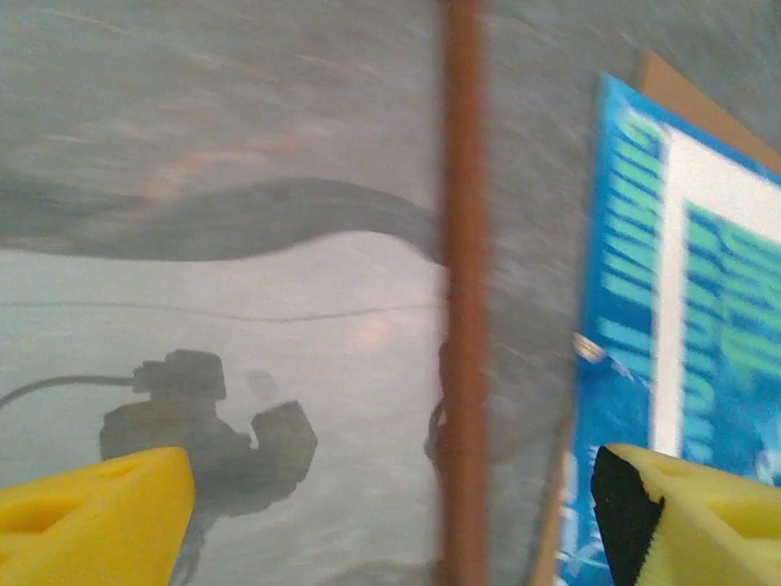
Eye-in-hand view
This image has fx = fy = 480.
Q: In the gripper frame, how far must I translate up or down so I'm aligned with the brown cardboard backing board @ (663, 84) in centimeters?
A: up by 5.8 cm
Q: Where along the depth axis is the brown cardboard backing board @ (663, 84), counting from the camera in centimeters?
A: 35.2 cm
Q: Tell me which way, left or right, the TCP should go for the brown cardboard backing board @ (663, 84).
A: right
